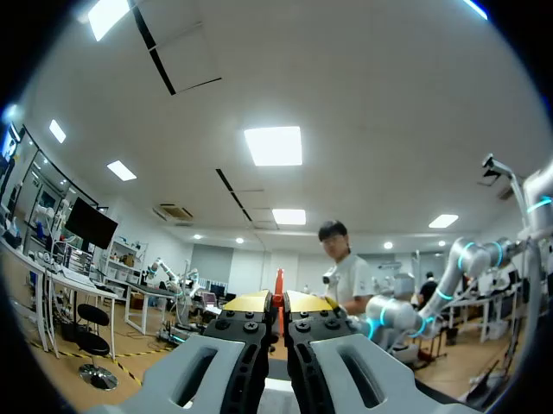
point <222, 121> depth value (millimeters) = 1687
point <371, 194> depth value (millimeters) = 2698
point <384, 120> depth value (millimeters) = 1468
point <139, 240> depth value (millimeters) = 3823
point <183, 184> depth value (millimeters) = 2803
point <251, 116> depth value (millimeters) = 1636
